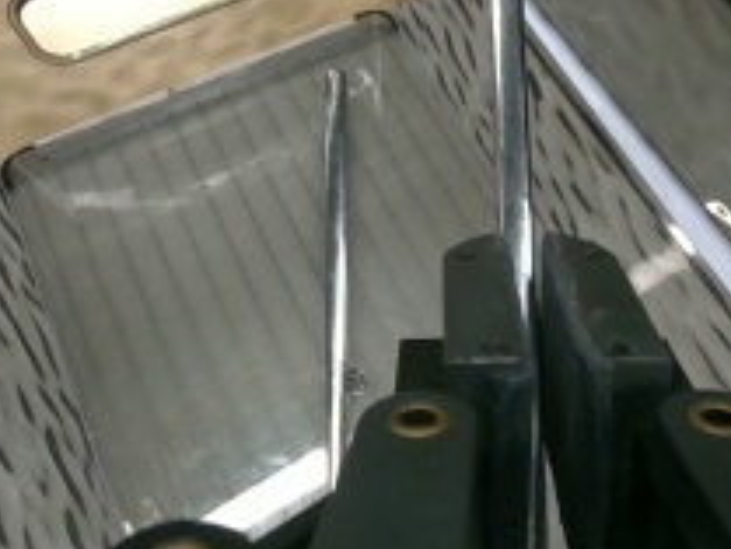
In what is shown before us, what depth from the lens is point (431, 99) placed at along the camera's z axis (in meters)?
0.269

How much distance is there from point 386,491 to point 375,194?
0.199 m

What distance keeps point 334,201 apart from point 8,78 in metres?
0.106

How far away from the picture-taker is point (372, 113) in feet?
0.881

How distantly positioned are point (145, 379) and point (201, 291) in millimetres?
31

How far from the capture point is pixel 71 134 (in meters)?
0.275

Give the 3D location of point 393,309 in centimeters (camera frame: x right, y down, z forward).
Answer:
(0.9, 1.1, 23.9)

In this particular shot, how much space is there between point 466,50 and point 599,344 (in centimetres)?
17.2

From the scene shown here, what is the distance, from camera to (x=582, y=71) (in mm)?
271

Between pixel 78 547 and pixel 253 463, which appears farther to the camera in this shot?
pixel 253 463

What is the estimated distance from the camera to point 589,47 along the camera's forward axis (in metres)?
0.263

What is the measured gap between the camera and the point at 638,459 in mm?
74

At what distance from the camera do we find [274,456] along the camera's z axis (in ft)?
0.736

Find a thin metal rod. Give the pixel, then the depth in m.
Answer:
(505, 50), 0.101 m

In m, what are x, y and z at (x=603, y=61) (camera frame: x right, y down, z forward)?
(0.084, -0.076, 0.258)

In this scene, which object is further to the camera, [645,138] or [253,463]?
[645,138]

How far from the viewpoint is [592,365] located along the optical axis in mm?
75
